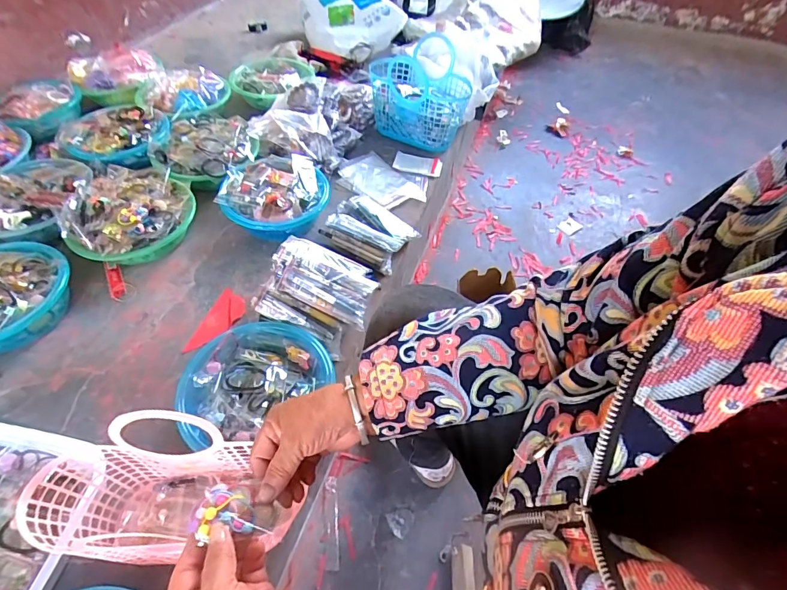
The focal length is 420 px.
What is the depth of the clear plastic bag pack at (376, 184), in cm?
104.1
